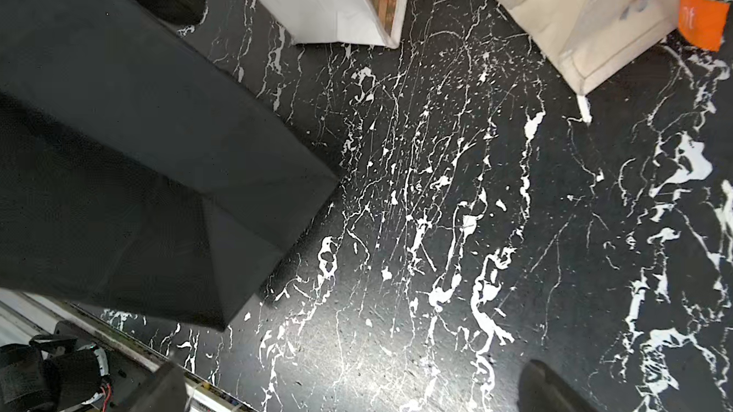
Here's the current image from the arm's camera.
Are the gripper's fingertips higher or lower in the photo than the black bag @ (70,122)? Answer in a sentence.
In the photo, the gripper's fingertips appear lower than the black bag @ (70,122).
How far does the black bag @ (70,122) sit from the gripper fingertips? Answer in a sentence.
Distance from the claw tips to the black bag @ (70,122) is estimated at 22.6 centimetres.
